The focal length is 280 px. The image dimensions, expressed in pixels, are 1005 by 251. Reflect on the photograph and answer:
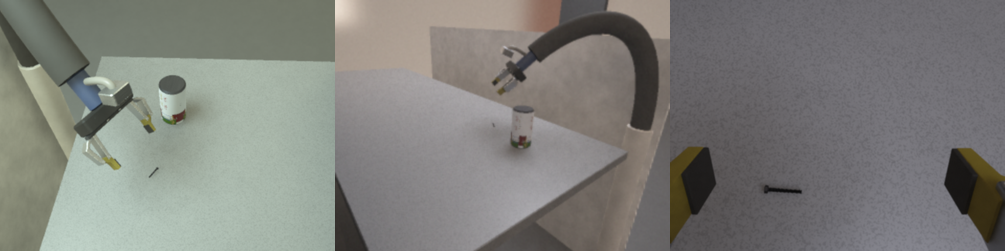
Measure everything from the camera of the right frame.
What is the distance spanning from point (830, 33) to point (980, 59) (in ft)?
0.58

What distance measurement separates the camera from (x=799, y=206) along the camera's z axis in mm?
242

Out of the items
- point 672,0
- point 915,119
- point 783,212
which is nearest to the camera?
point 783,212

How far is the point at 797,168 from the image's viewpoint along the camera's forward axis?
10.02 inches

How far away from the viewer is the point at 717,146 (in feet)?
0.83

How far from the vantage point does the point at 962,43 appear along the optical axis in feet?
1.08

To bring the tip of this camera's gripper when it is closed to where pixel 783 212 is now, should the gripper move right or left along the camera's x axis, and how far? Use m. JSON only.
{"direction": "left", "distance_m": 0.044}

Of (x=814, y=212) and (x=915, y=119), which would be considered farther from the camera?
(x=915, y=119)

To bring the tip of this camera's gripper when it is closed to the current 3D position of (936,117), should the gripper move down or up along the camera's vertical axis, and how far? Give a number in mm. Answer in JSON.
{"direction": "up", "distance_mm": 26}

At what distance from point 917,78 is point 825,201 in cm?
16.6

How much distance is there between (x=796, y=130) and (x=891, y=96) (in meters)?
0.11

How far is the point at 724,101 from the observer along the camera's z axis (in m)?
0.27

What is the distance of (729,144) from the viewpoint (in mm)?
256

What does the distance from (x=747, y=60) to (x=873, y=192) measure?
18.5cm

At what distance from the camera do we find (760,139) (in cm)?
26.1

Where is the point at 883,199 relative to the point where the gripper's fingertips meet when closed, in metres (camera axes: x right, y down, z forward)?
(0.044, 0.050, 0.131)

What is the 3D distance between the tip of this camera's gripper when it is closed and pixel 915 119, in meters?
0.19

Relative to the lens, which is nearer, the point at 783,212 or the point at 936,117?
the point at 783,212

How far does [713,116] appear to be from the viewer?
0.867ft

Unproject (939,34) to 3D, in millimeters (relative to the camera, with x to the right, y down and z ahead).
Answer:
(122, -109, 331)

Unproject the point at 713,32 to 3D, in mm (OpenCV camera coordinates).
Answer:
(-133, -101, 298)

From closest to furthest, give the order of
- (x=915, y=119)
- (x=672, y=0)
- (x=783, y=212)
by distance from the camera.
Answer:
(x=783, y=212) < (x=915, y=119) < (x=672, y=0)

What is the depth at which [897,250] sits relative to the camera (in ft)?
0.78

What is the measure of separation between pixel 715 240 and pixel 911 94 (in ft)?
0.76

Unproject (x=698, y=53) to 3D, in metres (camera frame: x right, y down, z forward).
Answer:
(-0.144, -0.075, 0.287)

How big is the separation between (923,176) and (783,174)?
132mm
